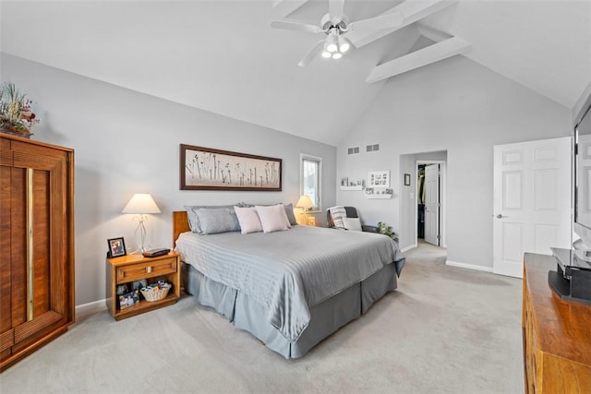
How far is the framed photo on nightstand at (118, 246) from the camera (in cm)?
262.1
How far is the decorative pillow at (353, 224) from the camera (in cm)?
505.1
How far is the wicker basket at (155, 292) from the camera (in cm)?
260.5
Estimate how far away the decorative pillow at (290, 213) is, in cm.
402.3
